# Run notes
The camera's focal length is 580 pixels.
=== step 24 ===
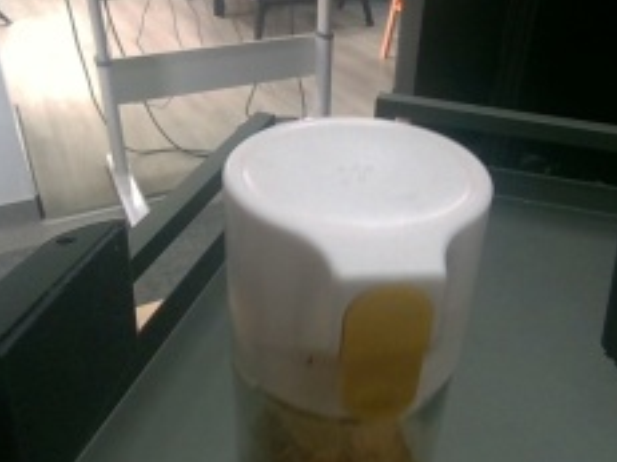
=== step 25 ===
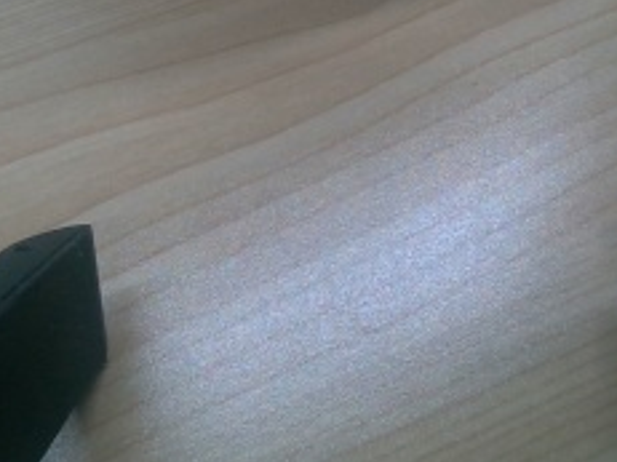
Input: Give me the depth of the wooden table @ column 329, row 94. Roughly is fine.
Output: 17 cm
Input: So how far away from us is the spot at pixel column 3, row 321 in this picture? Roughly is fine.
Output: 8 cm
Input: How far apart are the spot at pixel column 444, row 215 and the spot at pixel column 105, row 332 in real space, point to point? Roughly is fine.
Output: 9 cm
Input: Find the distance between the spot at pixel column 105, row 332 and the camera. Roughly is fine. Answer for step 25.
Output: 12 cm
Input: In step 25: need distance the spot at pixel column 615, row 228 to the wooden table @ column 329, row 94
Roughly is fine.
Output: 8 cm
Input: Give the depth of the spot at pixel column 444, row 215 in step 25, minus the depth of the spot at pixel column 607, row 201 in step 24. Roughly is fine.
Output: -20 cm
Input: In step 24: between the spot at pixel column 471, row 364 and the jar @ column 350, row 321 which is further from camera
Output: The spot at pixel column 471, row 364
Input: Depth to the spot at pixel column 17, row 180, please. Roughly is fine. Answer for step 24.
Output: 172 cm
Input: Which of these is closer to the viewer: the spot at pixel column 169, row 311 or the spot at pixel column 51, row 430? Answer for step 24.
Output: The spot at pixel column 51, row 430
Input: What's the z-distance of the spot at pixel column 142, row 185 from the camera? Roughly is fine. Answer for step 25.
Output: 16 cm
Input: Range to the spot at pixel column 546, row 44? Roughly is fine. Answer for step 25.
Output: 17 cm
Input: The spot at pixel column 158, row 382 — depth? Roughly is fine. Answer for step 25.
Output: 12 cm
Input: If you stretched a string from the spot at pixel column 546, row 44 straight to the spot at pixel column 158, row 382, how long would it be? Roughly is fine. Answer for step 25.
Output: 14 cm
